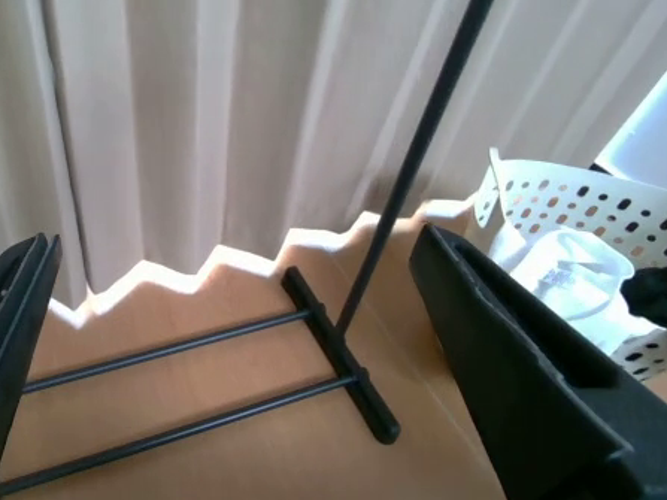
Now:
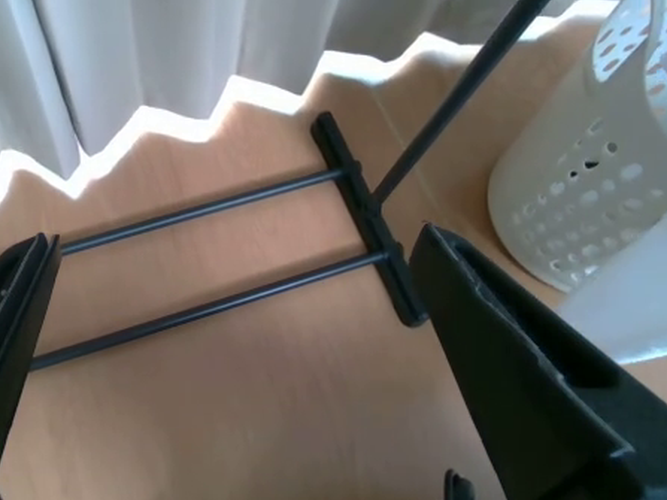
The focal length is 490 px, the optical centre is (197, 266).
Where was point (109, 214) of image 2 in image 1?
[111, 347]
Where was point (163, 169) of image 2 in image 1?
[159, 312]
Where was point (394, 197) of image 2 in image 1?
[354, 329]
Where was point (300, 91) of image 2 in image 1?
[273, 257]
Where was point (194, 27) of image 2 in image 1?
[187, 199]
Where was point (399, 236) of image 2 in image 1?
[363, 362]
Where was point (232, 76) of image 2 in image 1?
[217, 245]
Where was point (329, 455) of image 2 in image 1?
out of view
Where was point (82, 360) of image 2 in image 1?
[80, 476]
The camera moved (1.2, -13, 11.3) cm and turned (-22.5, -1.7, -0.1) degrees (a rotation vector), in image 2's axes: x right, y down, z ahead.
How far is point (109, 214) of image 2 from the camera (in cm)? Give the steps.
Same point in image 1: (111, 347)
Lens distortion: small
Corrected for the turn = (111, 347) rotated by (22.5, 1.7, 0.1) degrees = (125, 152)
Disparity in y = 152 - 214 = -62 px
Pixels from centre = 152 - 266 = -114 px
Depth = (focal length * move down - pixels from centre * move ahead) / disparity = (490 * (-13) - (-114) * 11.3) / (-62) = (-6370 - (-1288.2)) / (-62) = -5081.8 / (-62) = 82.0 cm
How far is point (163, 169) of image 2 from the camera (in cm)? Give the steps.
Same point in image 1: (159, 312)
Lens distortion: small
Corrected for the turn = (159, 312) rotated by (22.5, 1.7, 0.1) degrees = (173, 115)
Disparity in y = 115 - 169 = -54 px
Pixels from centre = 115 - 266 = -151 px
Depth = (focal length * move down - pixels from centre * move ahead) / disparity = (490 * (-13) - (-151) * 11.3) / (-54) = (-6370 - (-1706.3)) / (-54) = -4663.7 / (-54) = 86.4 cm
